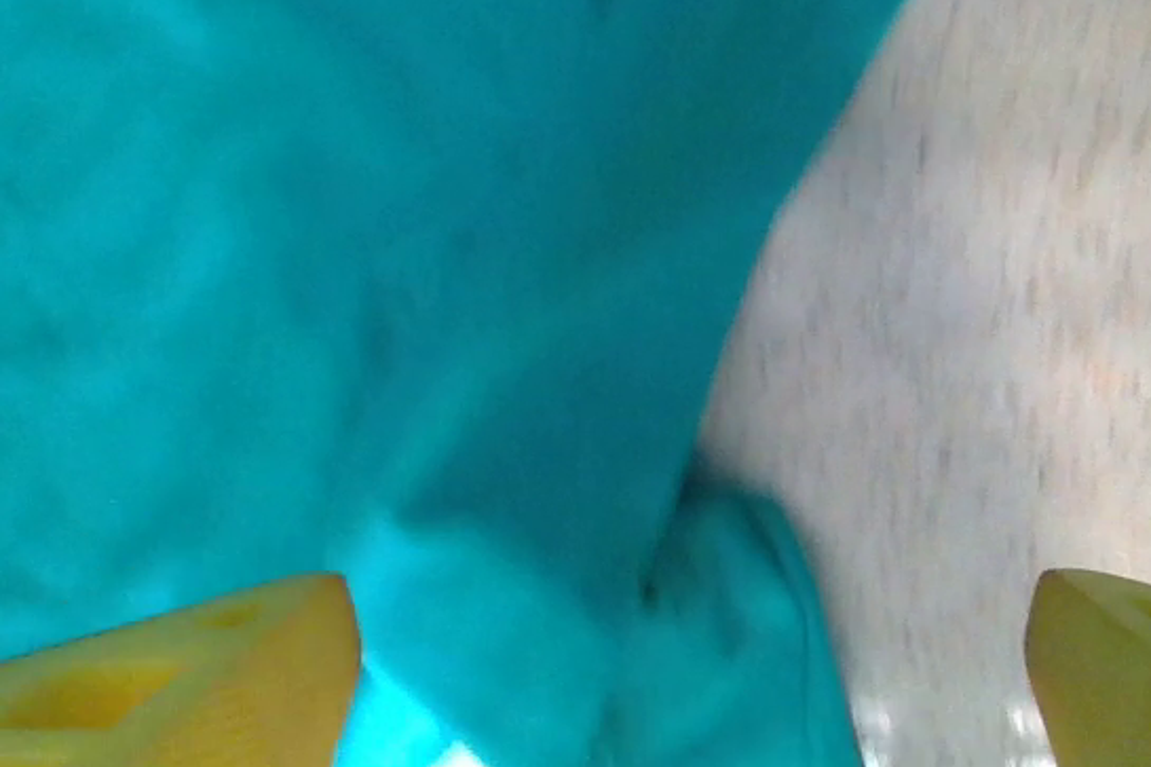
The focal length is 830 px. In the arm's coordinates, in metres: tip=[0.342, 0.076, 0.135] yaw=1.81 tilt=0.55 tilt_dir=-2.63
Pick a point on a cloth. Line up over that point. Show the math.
Cloth: pixel (414, 104)
Where the gripper would land: (764, 474)
Offset right in the picture ≈ -0.091 m
Offset up in the picture ≈ 0.098 m
Picture right, in the arm's axes = (cos(yaw), sin(yaw)) = (cos(1.81), sin(1.81)) = (-0.237, 0.972)
Picture up, in the arm's axes = (-sin(yaw), cos(yaw)) = (-0.972, -0.237)
Move = offset right × picture right + offset up × picture up = -0.091 × (-0.237, 0.972) + 0.098 × (-0.972, -0.237) = (-0.074, -0.112) m
New position = tip + move = (0.342, 0.076) + (-0.074, -0.112) = (0.268, -0.036) m
Distance to move = √((-0.074)² + (-0.112)²) = 0.134 m
Lined up to begin with (within 0.02 m)? 0.134 ≥ 0.02, so no
